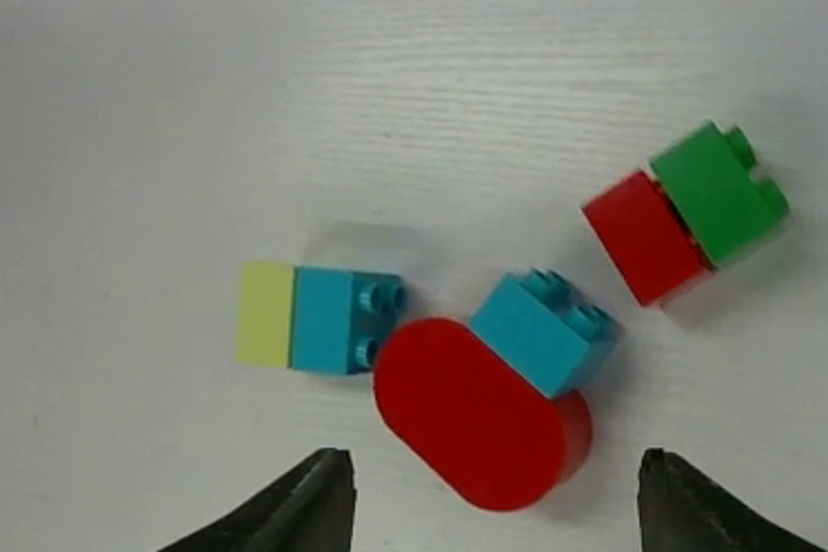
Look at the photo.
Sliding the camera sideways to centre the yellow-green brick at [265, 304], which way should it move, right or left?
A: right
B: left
B
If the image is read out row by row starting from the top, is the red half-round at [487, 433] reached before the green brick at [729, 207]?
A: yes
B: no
B
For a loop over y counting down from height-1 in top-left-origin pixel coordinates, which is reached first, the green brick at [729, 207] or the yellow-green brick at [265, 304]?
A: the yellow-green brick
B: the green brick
A
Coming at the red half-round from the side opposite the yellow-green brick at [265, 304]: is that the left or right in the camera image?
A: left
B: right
B
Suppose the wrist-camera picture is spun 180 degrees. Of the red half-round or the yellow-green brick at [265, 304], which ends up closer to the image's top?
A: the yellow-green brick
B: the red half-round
B
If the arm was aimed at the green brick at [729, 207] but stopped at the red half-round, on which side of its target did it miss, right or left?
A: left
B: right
A
